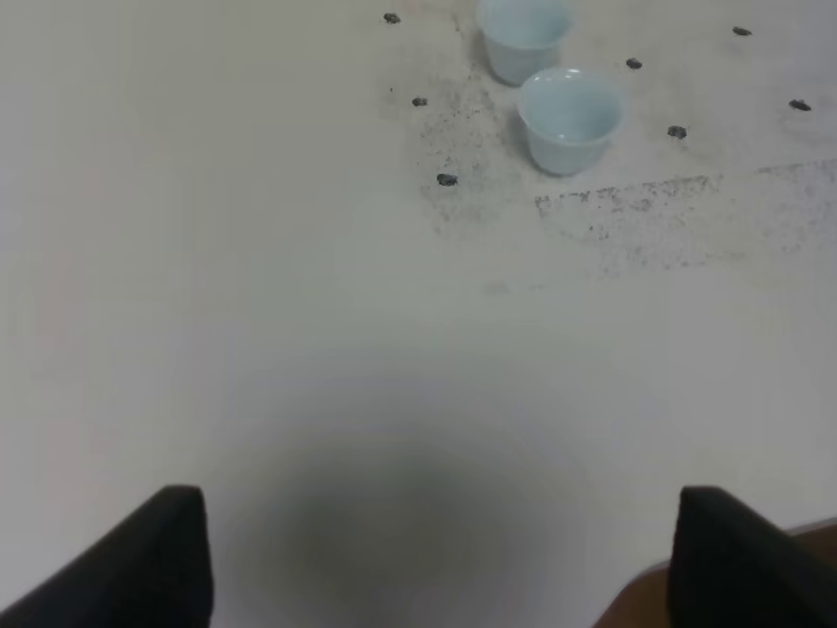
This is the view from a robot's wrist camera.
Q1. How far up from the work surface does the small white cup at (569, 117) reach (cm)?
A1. 3.5

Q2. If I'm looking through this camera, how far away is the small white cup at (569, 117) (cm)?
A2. 43.1

